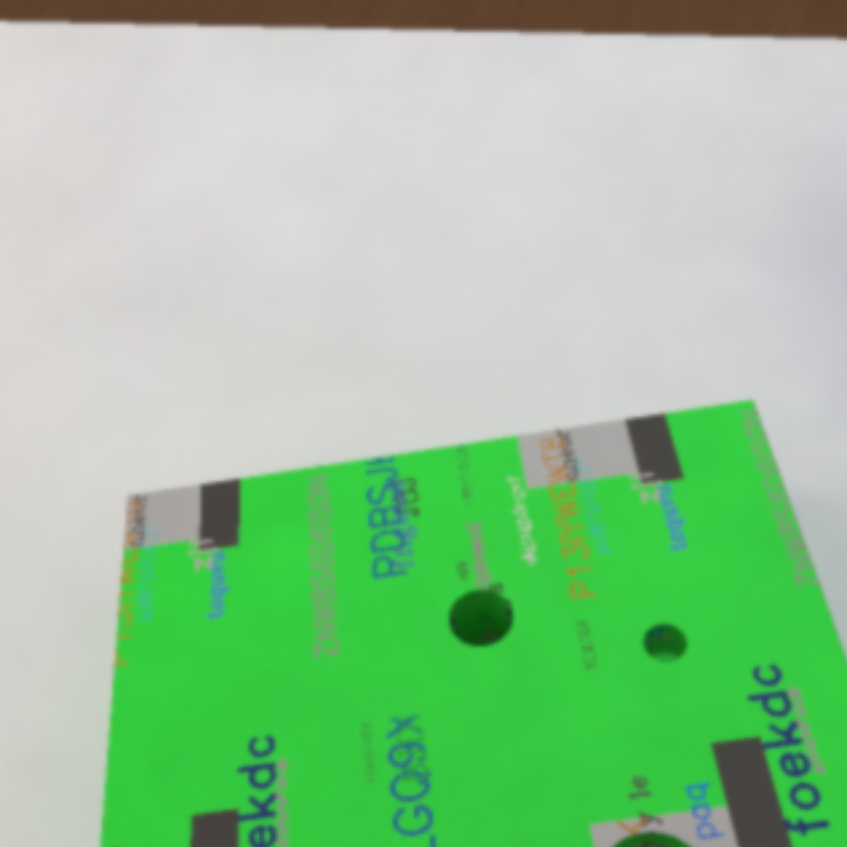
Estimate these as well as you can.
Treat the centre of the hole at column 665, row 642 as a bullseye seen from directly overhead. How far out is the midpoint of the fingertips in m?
0.09
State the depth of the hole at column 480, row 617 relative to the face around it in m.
0.02
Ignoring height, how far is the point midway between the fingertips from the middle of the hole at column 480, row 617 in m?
0.10
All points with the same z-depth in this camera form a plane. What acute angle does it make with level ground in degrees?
40
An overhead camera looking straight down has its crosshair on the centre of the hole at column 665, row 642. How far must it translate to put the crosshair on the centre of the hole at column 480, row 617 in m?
0.04
